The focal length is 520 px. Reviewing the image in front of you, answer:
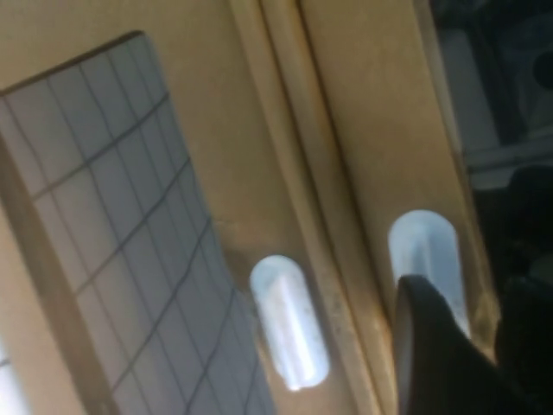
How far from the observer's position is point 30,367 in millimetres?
201

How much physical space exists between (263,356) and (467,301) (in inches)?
2.39

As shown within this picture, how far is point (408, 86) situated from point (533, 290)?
0.172 feet

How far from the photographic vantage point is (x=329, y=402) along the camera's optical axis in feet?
0.499

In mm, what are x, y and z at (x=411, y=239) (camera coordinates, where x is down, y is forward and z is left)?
(6, 127, -34)

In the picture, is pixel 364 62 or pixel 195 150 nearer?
pixel 364 62

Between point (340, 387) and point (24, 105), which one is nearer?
point (340, 387)

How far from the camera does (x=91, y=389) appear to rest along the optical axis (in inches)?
7.75

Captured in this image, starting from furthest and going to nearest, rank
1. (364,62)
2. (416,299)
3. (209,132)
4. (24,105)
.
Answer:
(24,105) > (209,132) > (364,62) > (416,299)

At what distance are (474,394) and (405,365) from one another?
0.122 feet

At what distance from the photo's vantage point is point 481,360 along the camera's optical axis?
80 millimetres

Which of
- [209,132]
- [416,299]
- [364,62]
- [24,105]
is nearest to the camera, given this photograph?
[416,299]

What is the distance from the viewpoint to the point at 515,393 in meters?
0.071

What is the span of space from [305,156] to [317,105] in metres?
0.013

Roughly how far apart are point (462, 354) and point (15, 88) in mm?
161

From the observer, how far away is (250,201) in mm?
147

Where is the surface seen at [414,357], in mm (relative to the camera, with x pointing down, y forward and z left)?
(27, 98, -27)

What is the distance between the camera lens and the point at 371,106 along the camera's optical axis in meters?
0.127

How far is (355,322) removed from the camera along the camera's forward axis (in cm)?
14.2

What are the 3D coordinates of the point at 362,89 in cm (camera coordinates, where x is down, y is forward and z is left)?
(-3.0, 12.7, -2.3)

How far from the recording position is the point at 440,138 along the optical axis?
0.123m

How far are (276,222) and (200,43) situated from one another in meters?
0.052

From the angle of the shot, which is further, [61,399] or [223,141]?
[61,399]
